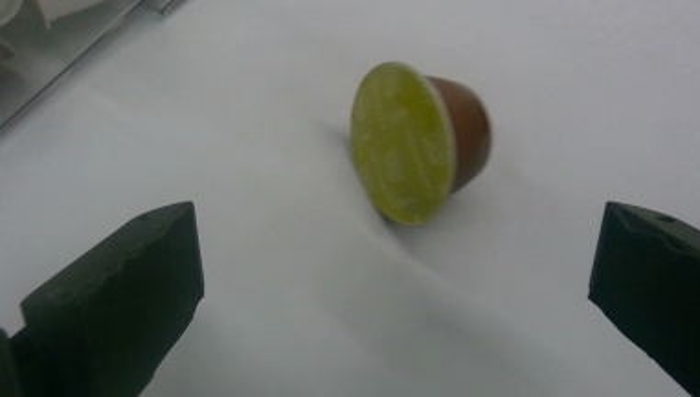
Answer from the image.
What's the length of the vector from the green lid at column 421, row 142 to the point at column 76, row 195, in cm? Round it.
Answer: roughly 13 cm
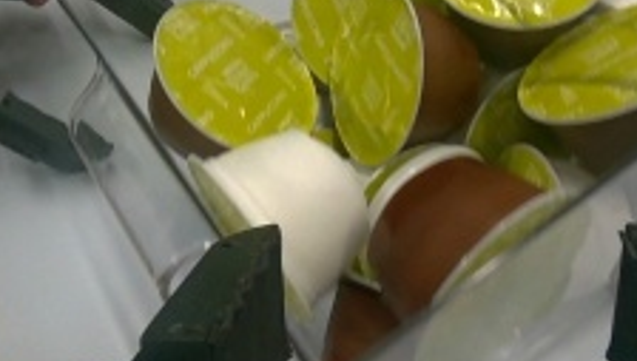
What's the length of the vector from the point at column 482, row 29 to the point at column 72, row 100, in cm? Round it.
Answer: roughly 21 cm
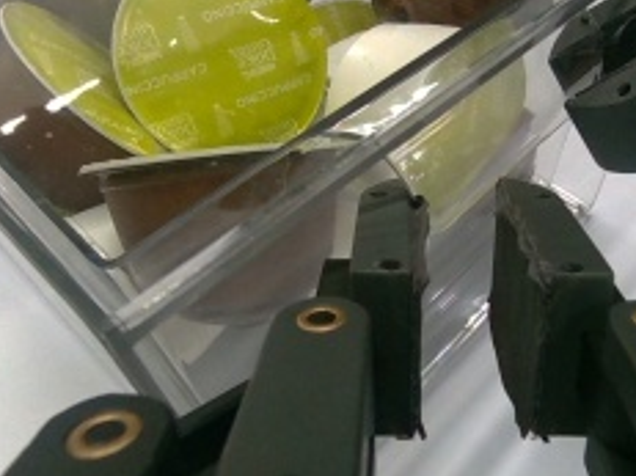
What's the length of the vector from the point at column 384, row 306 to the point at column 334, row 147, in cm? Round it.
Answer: roughly 3 cm
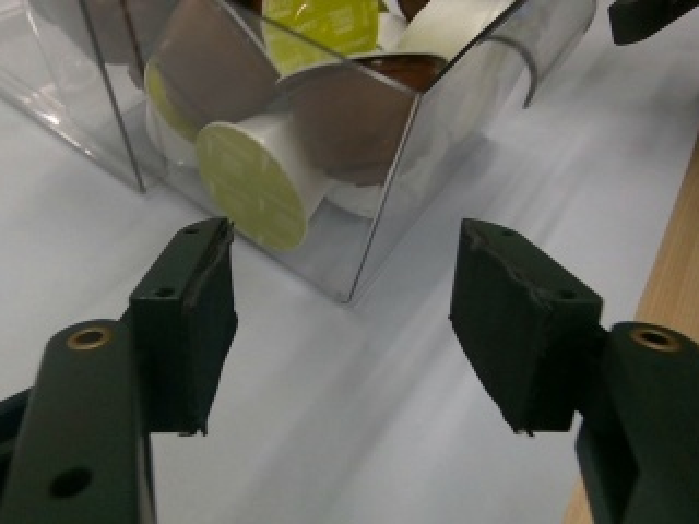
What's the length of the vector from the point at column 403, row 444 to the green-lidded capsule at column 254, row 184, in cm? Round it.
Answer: roughly 10 cm
